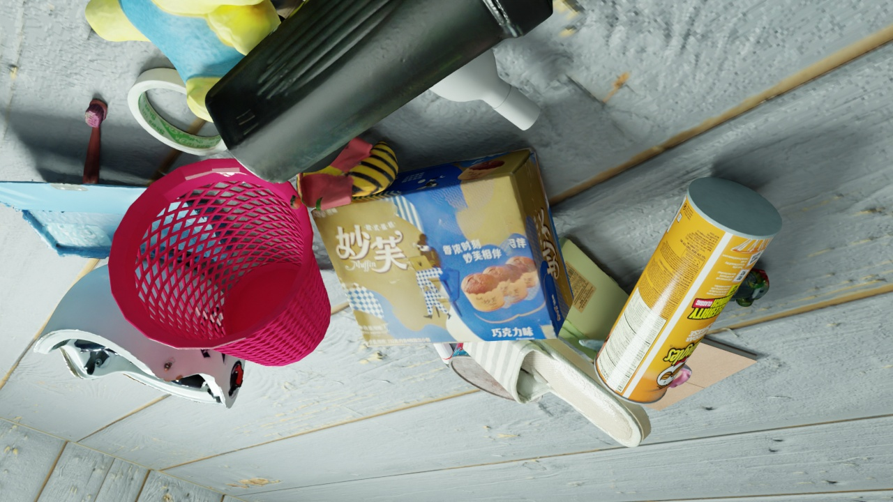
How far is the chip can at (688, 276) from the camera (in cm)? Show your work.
Edges: (745, 186), (629, 401)
Actual size across the view ≈ 21.8 cm
Apparent size = sqrt((745 - 629)^2 + (401 - 186)^2) = 244 px
Focal length ≈ 640 px
Depth = focal length * actual size / apparent size = 640 * 21.8 / 244 = 57.2 cm
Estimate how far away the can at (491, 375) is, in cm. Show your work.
Edges: (451, 354), (543, 351)
Actual size across the view ≈ 12.1 cm
Apparent size = sqrt((543 - 451)^2 + (354 - 351)^2) = 92 px
Depth = focal length * actual size / apparent size = 640 * 12.1 / 92 = 84.2 cm
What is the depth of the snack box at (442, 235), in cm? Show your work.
Edges: (336, 275), (556, 232)
Actual size across the view ≈ 20.7 cm
Apparent size = sqrt((556 - 336)^2 + (275 - 232)^2) = 224 px
Depth = focal length * actual size / apparent size = 640 * 20.7 / 224 = 59.1 cm
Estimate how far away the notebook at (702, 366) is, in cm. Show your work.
Edges: (644, 406), (750, 351)
Actual size across the view ≈ 15.5 cm
Apparent size = sqrt((750 - 644)^2 + (406 - 351)^2) = 119 px
Depth = focal length * actual size / apparent size = 640 * 15.5 / 119 = 83.4 cm
